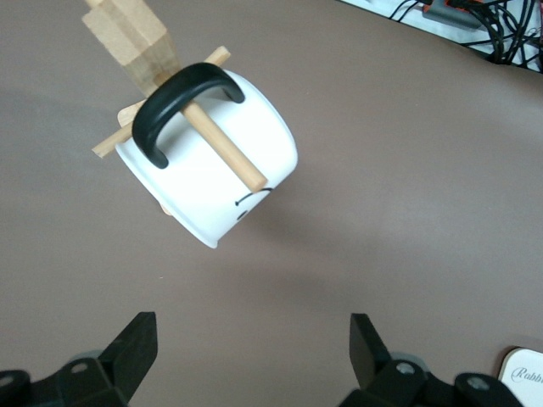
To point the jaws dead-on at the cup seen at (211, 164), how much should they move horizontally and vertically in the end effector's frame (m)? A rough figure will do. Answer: left by 0.03 meters, then up by 0.08 meters
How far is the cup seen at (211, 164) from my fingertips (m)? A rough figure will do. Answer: ~0.09 meters
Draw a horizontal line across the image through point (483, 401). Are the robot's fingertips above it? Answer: yes
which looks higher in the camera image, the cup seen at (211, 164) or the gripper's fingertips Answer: the cup seen at (211, 164)
